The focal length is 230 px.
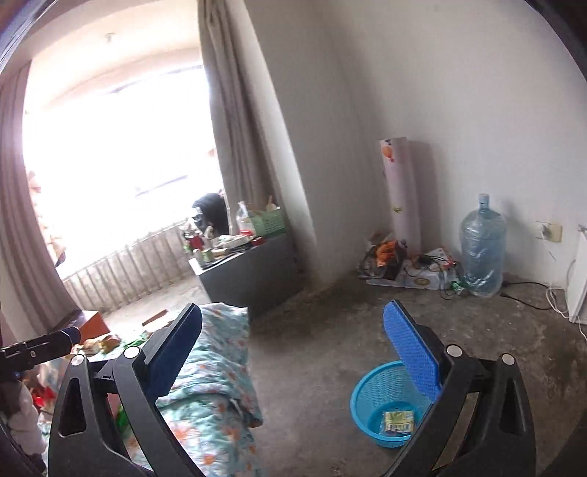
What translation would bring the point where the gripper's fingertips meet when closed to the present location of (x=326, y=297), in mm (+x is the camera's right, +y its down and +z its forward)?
(213, 292, 1190)

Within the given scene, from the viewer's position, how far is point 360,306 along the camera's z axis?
3.746 ft

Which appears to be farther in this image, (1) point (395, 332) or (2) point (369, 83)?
(2) point (369, 83)

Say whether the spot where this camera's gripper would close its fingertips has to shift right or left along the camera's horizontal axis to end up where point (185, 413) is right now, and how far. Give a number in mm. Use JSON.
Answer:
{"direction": "left", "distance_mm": 170}

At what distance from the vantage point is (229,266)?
1.18 m

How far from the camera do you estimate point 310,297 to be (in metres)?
1.37

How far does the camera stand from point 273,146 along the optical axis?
4.237 feet

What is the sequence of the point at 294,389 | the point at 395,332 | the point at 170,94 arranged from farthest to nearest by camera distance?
the point at 170,94, the point at 294,389, the point at 395,332

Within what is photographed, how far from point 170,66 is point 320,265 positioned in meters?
2.97

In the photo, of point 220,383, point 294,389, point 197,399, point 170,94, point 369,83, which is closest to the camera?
point 197,399

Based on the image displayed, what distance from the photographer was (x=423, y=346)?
0.238 ft

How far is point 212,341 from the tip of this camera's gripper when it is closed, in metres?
0.46

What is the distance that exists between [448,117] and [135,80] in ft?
10.35

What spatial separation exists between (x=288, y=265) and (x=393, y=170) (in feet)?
2.75

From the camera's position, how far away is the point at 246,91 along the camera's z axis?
1.26 m

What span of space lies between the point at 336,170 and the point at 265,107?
58.6cm

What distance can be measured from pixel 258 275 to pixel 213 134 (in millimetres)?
936

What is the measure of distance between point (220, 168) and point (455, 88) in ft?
4.89

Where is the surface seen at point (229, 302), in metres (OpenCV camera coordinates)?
(-0.343, 0.332, 1.200)

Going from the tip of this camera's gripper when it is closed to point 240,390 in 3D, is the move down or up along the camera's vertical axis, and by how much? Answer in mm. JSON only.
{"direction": "down", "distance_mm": 278}

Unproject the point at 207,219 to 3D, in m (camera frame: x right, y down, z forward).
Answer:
(-0.612, -0.165, 1.569)

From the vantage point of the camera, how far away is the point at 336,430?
549 millimetres

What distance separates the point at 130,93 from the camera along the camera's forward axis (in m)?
1.73

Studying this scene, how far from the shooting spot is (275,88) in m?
1.04

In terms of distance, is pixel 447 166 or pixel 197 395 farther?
pixel 447 166

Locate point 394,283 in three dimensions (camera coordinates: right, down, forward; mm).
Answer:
(580, 227, 1159)

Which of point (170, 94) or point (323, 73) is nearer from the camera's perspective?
point (323, 73)
